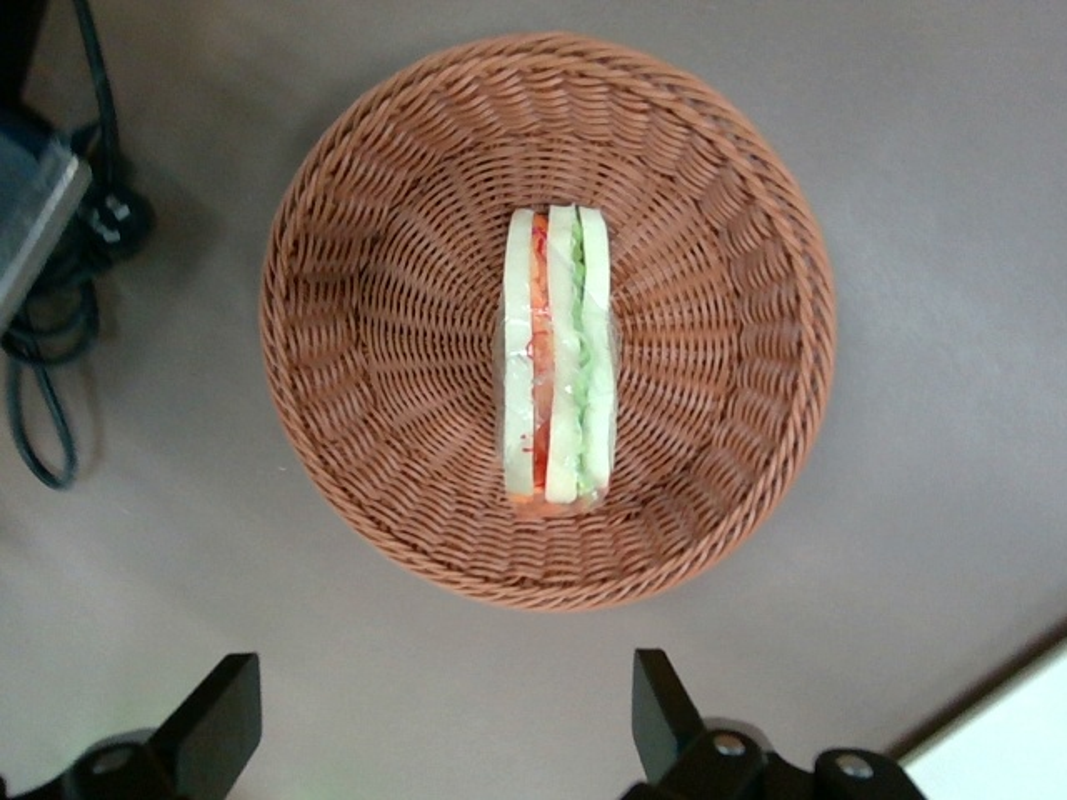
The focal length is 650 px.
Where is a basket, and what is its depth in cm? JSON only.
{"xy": [360, 332], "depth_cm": 38.3}
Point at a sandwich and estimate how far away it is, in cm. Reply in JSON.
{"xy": [557, 374], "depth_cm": 28.3}
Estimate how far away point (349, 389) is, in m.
0.39
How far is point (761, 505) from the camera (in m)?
0.33
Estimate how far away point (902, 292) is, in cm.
33.9
